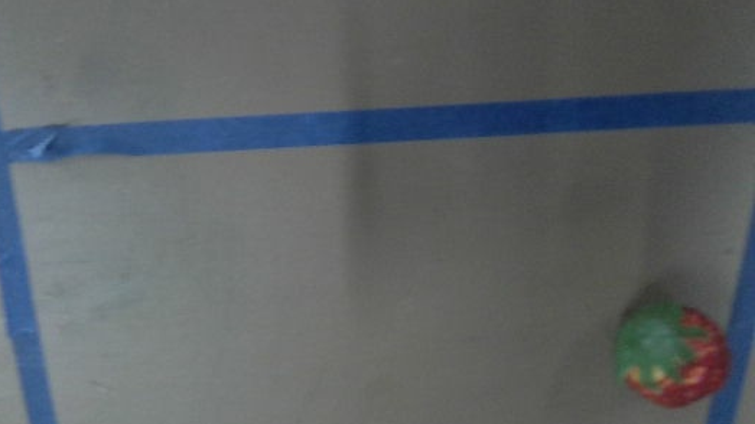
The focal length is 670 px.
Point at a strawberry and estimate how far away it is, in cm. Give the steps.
Position in the image: (673, 354)
Opposite edges: (672, 303), (672, 407)
Apparent size = 407 - 303 = 104 px
Actual size ≈ 3.2 cm
Depth = focal length · actual size / apparent size = 670 · 3.2 / 104 = 20.6 cm
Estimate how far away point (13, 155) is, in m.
0.20
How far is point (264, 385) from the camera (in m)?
0.23
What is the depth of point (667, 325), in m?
0.20
